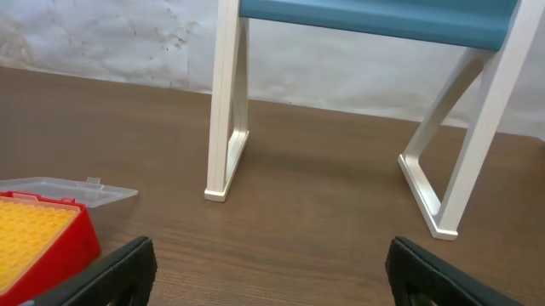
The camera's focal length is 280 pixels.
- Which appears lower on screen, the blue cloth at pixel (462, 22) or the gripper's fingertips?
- the gripper's fingertips
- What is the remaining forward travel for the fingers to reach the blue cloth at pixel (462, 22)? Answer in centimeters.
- 22.0 centimeters
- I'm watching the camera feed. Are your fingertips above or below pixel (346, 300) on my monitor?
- above
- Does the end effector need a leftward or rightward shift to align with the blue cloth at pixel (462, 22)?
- right
